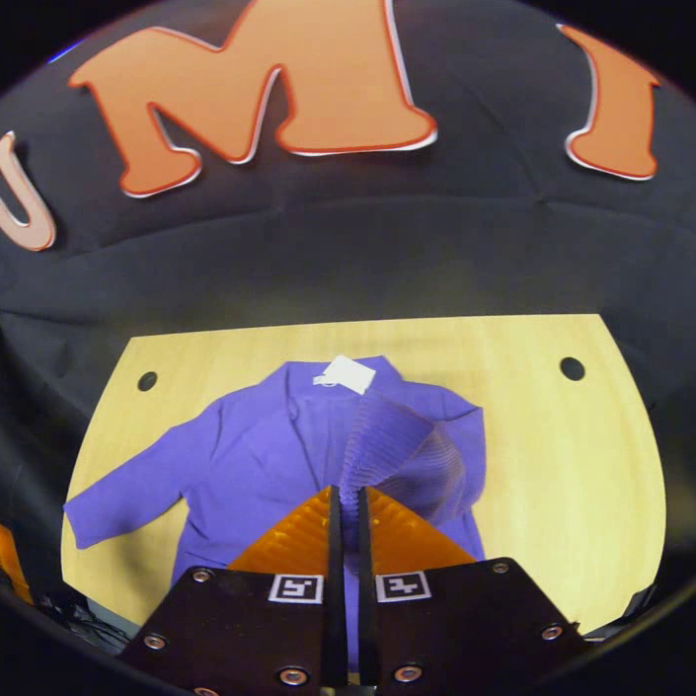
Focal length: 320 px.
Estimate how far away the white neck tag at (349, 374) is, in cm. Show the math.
True size ~ 7.9 cm
Edges: (325, 369), (372, 379)
Size in pixels = sqrt((372 - 325)**2 + (379 - 369)**2) = 48 px
Distance from the camera = focal length * true size / size in pixels = 320 * 7.9 / 48 = 52.7 cm
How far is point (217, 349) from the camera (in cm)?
59.7
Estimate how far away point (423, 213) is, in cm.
32.1
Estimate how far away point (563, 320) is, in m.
0.54
